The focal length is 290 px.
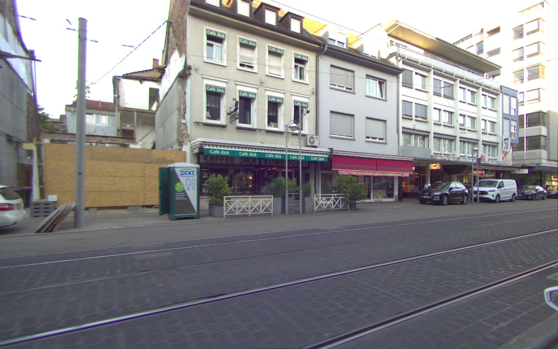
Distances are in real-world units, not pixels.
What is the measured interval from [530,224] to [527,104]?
143ft

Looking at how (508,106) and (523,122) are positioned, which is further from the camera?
(523,122)

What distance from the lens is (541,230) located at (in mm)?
8193

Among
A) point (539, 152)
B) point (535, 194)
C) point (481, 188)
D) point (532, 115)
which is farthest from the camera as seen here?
point (532, 115)

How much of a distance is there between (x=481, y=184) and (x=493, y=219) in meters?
16.9

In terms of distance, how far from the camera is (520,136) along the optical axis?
42022mm

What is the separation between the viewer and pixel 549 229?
850cm

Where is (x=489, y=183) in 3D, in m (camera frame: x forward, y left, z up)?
(24.33, -17.69, -0.55)

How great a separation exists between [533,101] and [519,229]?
1781 inches

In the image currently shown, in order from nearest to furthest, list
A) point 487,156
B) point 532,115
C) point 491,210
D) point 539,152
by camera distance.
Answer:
point 491,210, point 487,156, point 539,152, point 532,115

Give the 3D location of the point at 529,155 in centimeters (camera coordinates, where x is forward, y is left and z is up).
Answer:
(4116, -3573, 293)

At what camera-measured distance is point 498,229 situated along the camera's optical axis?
8.31m

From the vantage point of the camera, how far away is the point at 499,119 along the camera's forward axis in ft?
111

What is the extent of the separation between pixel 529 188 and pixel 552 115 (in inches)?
915

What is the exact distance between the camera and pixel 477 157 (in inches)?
1139

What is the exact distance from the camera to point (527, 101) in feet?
137

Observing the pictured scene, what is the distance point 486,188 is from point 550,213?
1281 centimetres

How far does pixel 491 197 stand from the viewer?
79.3ft

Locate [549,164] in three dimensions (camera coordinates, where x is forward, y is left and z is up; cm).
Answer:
(3709, -3475, 147)

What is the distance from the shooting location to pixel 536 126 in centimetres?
4050

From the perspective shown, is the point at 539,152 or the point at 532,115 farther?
the point at 532,115

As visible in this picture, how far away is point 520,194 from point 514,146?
21.1m
